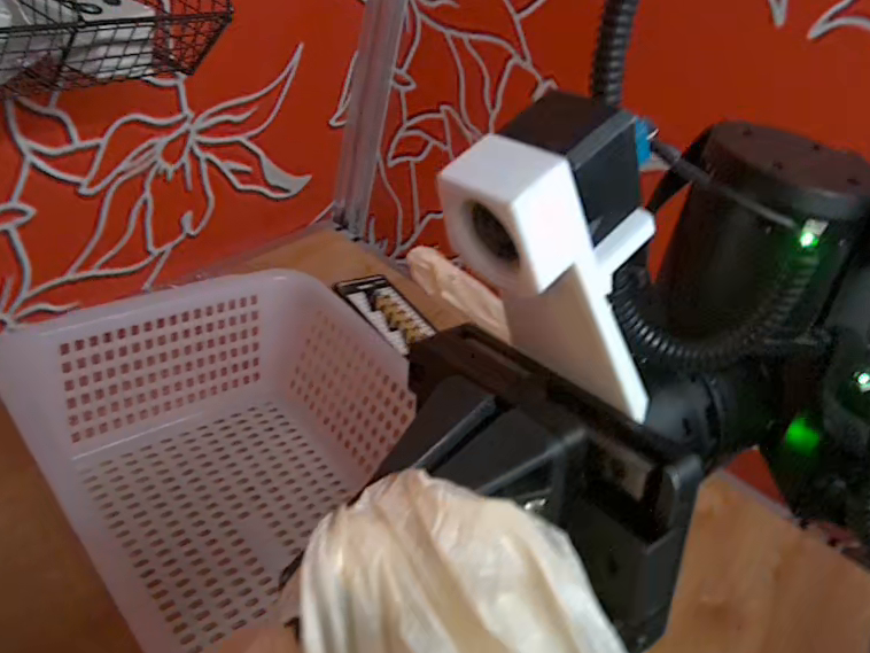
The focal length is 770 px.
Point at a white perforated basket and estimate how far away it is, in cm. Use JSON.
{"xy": [209, 409], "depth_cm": 66.0}
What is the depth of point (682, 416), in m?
0.223
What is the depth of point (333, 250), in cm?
93.3
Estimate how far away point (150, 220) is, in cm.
78.6
